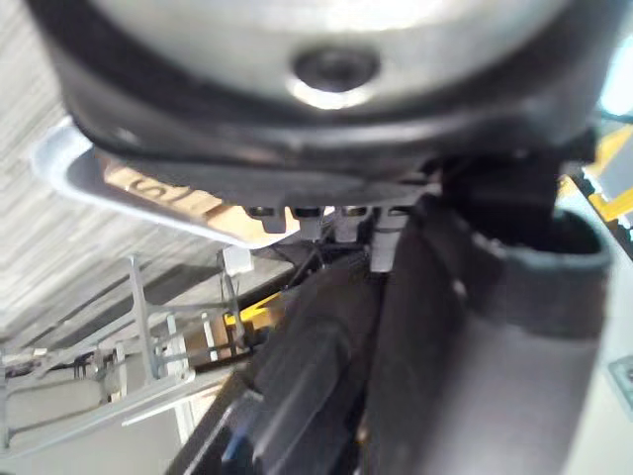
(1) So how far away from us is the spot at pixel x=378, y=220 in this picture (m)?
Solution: 0.097 m.
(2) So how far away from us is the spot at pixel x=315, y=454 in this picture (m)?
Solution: 0.108 m.
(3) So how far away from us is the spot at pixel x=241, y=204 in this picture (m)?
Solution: 0.081 m.
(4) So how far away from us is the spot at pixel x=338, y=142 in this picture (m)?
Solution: 0.050 m.
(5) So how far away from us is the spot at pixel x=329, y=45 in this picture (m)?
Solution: 0.043 m.
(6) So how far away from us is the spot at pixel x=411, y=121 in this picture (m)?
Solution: 0.048 m.
